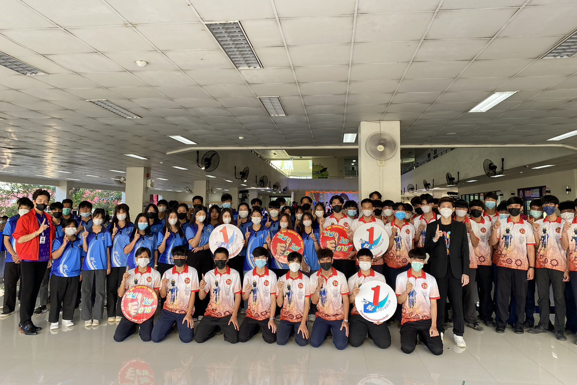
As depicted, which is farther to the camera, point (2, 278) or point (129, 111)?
point (2, 278)

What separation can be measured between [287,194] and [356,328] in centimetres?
2736

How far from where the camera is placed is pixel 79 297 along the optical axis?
5438 millimetres

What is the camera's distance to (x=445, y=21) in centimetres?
301

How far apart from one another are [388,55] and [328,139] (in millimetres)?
4312

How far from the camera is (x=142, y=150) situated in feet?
30.6

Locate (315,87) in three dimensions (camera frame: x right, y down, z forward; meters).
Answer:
(0.37, -1.43, 4.66)

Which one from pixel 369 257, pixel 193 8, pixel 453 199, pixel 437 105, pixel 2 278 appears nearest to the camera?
pixel 193 8

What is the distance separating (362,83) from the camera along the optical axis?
4.50m

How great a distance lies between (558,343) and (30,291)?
6382mm

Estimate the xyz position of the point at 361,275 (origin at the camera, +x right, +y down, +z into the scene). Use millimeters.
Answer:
(833, 941, 3912)

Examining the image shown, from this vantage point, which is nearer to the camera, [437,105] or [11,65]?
[11,65]

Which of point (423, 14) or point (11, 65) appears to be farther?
point (11, 65)

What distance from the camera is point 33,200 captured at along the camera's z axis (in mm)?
4461

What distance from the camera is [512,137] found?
7656mm

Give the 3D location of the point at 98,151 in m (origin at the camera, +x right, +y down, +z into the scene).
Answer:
(-5.29, -1.13, 9.53)

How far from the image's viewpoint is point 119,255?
4574 mm

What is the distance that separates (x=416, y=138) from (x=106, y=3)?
653cm

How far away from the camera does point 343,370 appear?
323 cm

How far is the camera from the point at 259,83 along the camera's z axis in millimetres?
4531

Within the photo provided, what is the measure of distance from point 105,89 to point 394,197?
509 centimetres

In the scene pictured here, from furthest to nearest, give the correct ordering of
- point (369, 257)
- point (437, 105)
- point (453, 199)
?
point (437, 105) > point (453, 199) > point (369, 257)

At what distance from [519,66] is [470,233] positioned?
2.03 m
